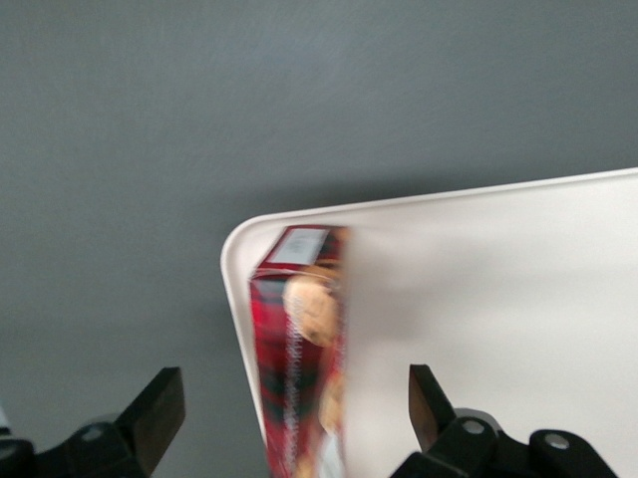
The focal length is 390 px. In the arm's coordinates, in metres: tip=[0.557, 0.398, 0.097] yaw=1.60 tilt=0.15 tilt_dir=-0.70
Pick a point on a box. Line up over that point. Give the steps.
Box: pixel (299, 329)
Going straight down, the gripper lands at: (293, 367)
Gap right in the picture ≈ 0.008 m
Gap up in the picture ≈ 0.035 m
Picture right, in the arm's axes = (cos(yaw), sin(yaw)) = (cos(1.60), sin(1.60)) = (-0.029, 1.000)
Picture up, in the arm's axes = (-sin(yaw), cos(yaw)) = (-1.000, -0.029)
Move = gap right × picture right + gap up × picture up = 0.008 × (-0.029, 1.000) + 0.035 × (-1.000, -0.029) = (-0.035, 0.007) m
New position = tip + move = (0.557, 0.398) + (-0.035, 0.007) = (0.522, 0.405) m
Length of the move = √((-0.035)² + 0.007²) = 0.036 m
Lined up to begin with (within 0.02 m)? 0.036 ≥ 0.02, so no
